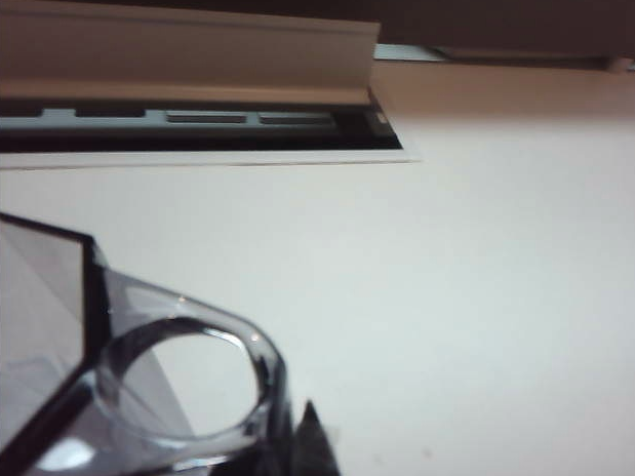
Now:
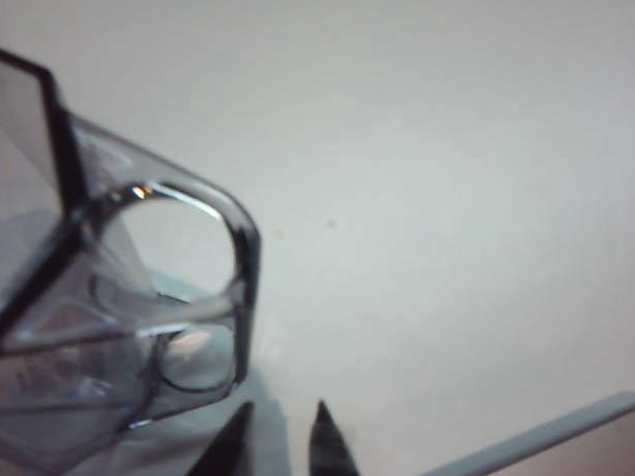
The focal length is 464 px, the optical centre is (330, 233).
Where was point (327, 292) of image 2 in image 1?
out of view
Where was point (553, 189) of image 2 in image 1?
[623, 431]
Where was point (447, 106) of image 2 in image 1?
[519, 335]
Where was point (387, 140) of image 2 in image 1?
[469, 365]
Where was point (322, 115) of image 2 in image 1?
[410, 334]
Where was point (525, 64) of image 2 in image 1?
[582, 299]
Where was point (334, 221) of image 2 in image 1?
[428, 449]
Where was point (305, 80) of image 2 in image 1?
[393, 298]
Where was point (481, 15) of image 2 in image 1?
[539, 249]
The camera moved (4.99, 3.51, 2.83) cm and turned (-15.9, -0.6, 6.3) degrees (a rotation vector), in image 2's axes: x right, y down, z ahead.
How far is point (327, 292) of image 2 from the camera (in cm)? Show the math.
Same point in image 1: out of view, so can't triangulate
Depth by eye ≈ 17.8 cm
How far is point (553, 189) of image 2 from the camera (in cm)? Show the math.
Same point in image 1: (623, 431)
Lens distortion: small
Without the rotation = (623, 431) rotated by (15.9, 0.6, -6.3) degrees = (623, 262)
Parallax in y = 262 - 189 = 73 px
Pixels from centre = 262 - 233 = 29 px
Depth = (focal length * move down - pixels from centre * move ahead) / parallax = (464 * 3.51 - 29 * 2.83) / 73 = (1628.64 - 82.07) / 73 = 1546.57 / 73 = 21.2 cm
